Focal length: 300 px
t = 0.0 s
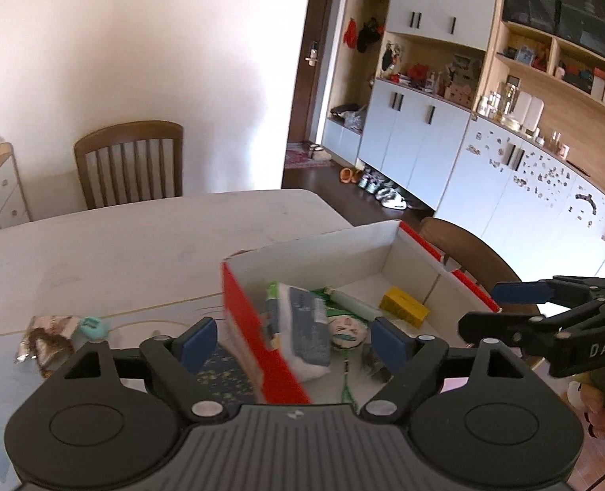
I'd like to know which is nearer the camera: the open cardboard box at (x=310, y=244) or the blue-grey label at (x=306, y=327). the blue-grey label
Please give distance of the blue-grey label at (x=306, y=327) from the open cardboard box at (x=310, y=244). about 10.3 cm
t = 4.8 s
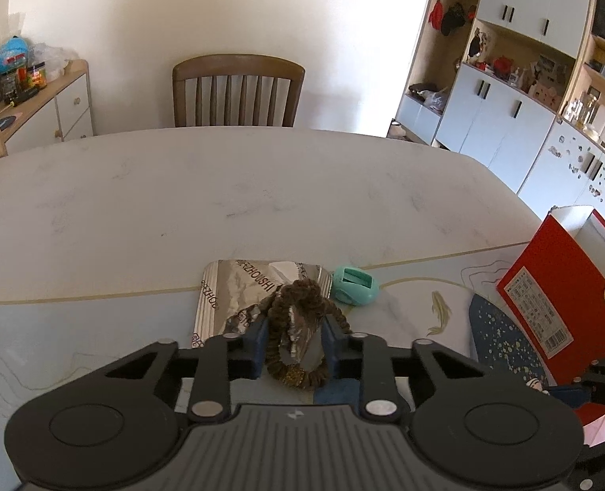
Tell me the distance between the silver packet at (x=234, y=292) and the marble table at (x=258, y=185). about 17.2 cm
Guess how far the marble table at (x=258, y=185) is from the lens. about 32.2 cm
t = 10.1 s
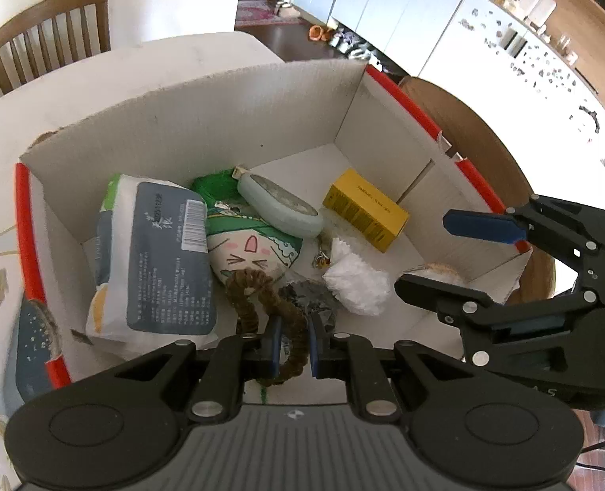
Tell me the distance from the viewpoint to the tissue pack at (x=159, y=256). about 15.3 cm
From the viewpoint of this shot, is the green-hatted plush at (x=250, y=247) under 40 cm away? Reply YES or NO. YES
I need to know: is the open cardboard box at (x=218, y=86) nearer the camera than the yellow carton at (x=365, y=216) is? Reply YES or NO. YES
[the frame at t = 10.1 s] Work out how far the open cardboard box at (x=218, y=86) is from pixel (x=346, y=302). about 16.6 cm
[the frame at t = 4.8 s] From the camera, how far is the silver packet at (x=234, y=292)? about 17.9 cm
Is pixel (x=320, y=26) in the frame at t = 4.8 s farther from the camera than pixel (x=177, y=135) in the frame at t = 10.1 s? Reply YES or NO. YES
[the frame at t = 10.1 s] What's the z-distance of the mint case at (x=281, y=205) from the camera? about 19.8 cm
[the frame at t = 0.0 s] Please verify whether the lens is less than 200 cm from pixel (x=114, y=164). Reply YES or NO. YES
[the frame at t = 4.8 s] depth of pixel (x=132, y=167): about 31.0 cm
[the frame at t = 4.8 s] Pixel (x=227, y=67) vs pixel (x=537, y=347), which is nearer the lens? pixel (x=537, y=347)
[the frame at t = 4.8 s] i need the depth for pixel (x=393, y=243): about 29.5 cm
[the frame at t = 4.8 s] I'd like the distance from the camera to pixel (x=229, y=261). about 20.4 cm
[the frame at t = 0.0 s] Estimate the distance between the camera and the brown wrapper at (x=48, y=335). about 23.7 cm
